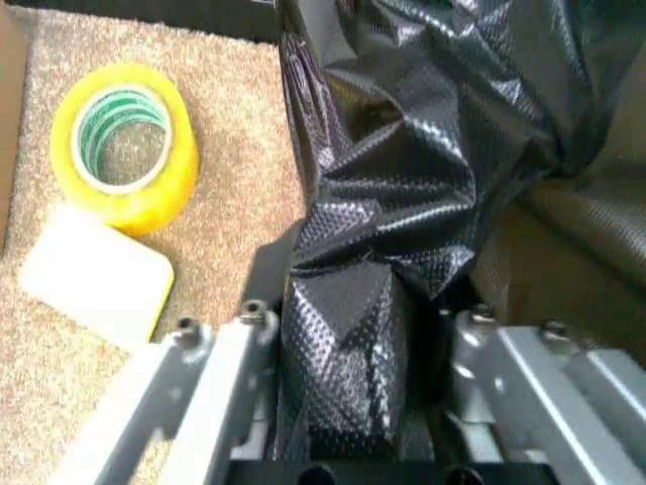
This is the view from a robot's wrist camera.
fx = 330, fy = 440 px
> What's the distance to pixel (232, 250) from the camera position?
34.7 centimetres
> How far does the yellow tape roll at (126, 141) lie from the point of view of this shot?
34.3 centimetres
> For this image, is pixel (135, 338) less than 20 centimetres away from the camera?
No
> Which is at a greater distance from the camera, pixel (107, 36) or pixel (63, 273)?
Pixel (107, 36)
